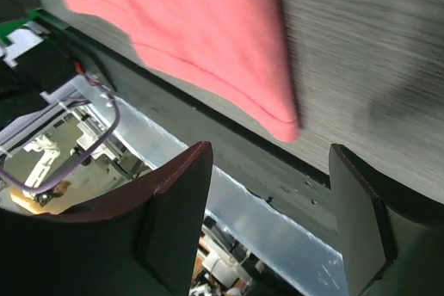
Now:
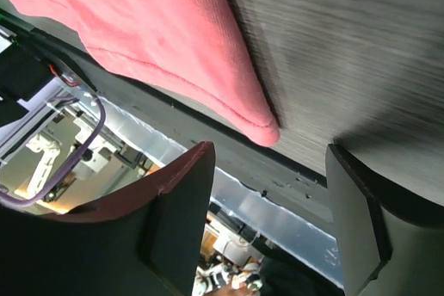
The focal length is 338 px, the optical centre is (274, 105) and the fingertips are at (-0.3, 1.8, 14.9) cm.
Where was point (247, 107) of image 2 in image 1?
[276, 103]
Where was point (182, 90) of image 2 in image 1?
[214, 88]
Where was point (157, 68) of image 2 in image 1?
[194, 65]
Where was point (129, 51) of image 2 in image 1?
[172, 48]
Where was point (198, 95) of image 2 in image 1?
[229, 92]
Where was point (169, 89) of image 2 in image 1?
[202, 86]
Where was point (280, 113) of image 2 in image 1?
[304, 112]
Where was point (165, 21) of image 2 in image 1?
[215, 22]
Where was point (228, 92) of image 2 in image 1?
[261, 89]
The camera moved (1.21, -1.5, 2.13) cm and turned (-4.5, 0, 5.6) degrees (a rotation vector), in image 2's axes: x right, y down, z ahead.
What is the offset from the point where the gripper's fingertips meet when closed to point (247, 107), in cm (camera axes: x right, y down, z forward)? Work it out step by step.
Same point in image 1: (276, 103)
Lens distortion: small
Without the rotation = (276, 103) rotated by (4.5, 0, -5.6) degrees = (275, 76)
Parallax in y = 76 - 107 = -31 px
Pixels from centre = 76 - 105 = -29 px
Depth = (focal length * move down - pixels from centre * move ahead) / parallax = (338 * (-1.5) - (-29) * 2.13) / (-31) = (-507 - (-61.77)) / (-31) = -445.23 / (-31) = 14.4 cm
Right of the camera = (x - centre x) * depth / focal length = (247 - 274) * 14.4 / 338 = -1.2 cm
Down from the camera = (y - centre y) * depth / focal length = (107 - 105) * 14.4 / 338 = 0.1 cm
Offset = (right, down, depth) - fingertips = (-1.2, 0.1, 14.4) - (-0.3, 1.8, 14.9) = (-0.9, -1.7, -0.5) cm
Between the fingers? maybe
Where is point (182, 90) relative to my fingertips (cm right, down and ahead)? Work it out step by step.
Same point in image 1: (214, 88)
Lens distortion: small
Without the rotation = (214, 88) rotated by (4.5, 0, -5.6) degrees = (211, 67)
Parallax in x = 211 - 182 = 29 px
Pixels from centre = 211 - 274 = -63 px
Depth = (focal length * move right - pixels from centre * move ahead) / parallax = (338 * 1.21 - (-63) * 2.13) / 29 = (408.98 - (-134.19)) / 29 = 543.17 / 29 = 18.7 cm
Right of the camera = (x - centre x) * depth / focal length = (182 - 274) * 18.7 / 338 = -5.1 cm
Down from the camera = (y - centre y) * depth / focal length = (90 - 105) * 18.7 / 338 = -0.8 cm
Offset = (right, down, depth) - fingertips = (-5.1, -0.8, 18.7) - (-0.3, 1.8, 14.9) = (-4.8, -2.6, 3.8) cm
Between the fingers? no
